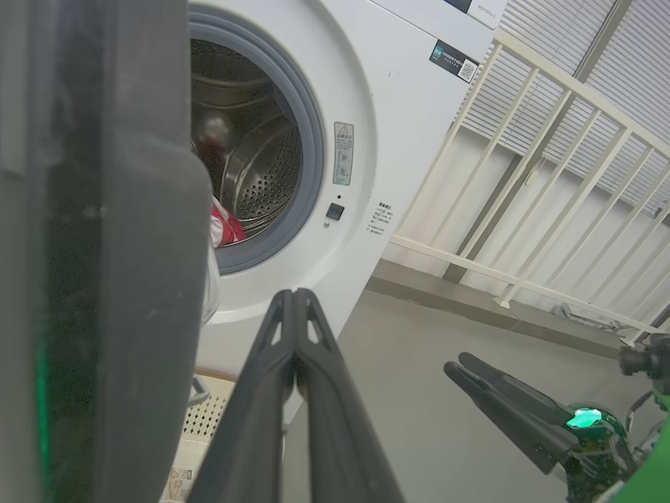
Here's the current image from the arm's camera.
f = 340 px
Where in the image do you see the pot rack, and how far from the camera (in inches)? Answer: I don't see a pot rack.
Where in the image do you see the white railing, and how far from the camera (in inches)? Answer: <580, 161>, 64.6 inches
